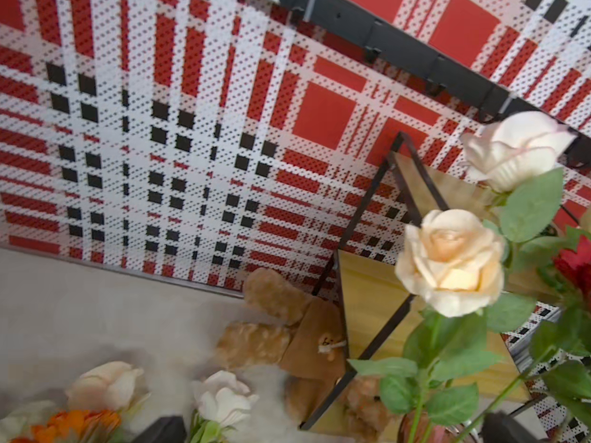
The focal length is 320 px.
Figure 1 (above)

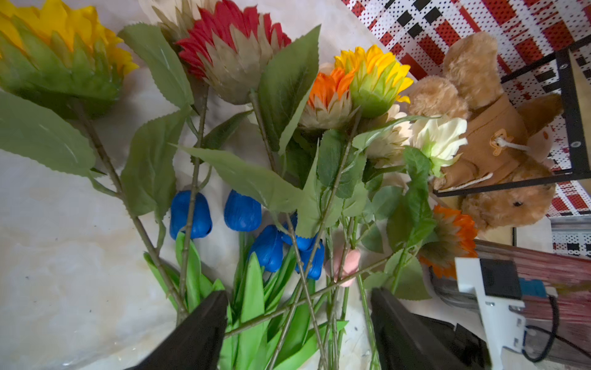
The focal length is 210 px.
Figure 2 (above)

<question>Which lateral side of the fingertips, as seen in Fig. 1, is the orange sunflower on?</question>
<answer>Left.</answer>
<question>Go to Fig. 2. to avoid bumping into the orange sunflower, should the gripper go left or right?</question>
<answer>Left.</answer>
